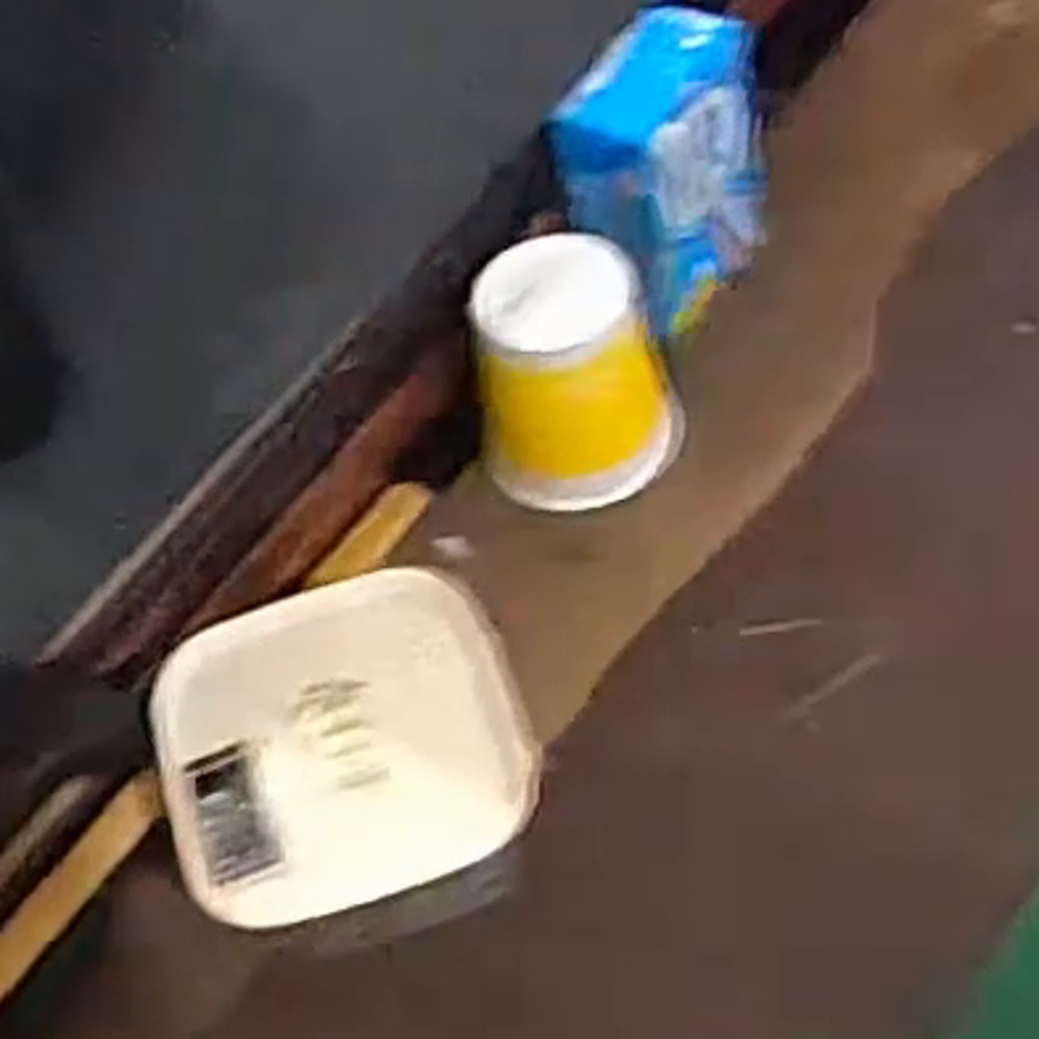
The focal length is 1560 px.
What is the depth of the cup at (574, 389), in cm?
57.2
